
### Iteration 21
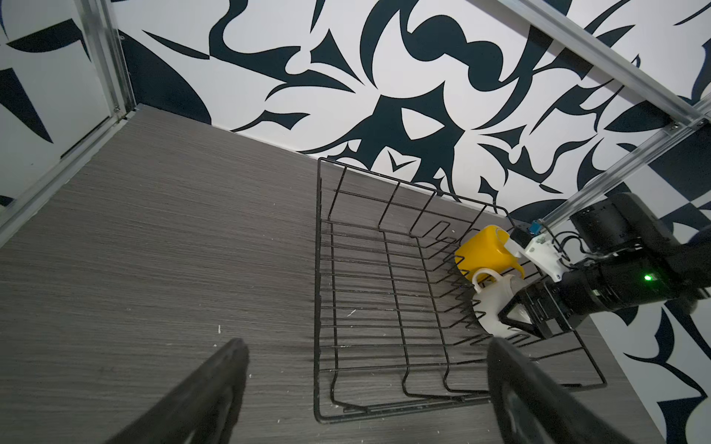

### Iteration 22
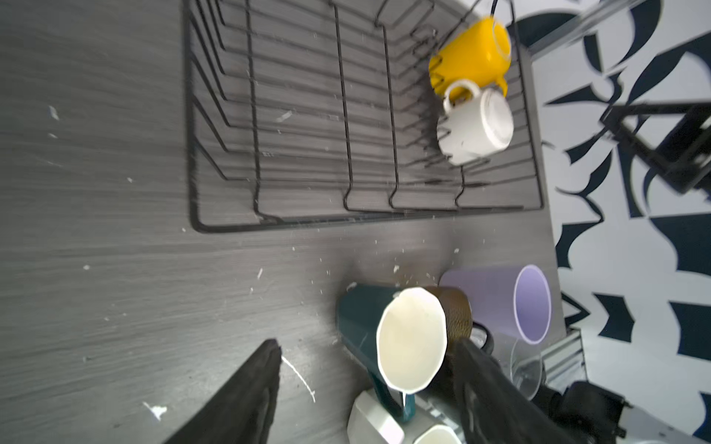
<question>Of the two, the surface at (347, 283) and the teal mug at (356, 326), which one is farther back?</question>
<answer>The surface at (347, 283)</answer>
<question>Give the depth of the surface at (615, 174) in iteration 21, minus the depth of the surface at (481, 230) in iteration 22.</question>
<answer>9.2 inches</answer>
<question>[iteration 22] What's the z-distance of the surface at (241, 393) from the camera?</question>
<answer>Approx. 2.6 inches</answer>
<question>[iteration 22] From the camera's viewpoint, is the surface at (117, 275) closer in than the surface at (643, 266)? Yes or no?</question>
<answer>Yes</answer>
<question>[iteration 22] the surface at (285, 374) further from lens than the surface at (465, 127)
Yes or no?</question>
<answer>No</answer>
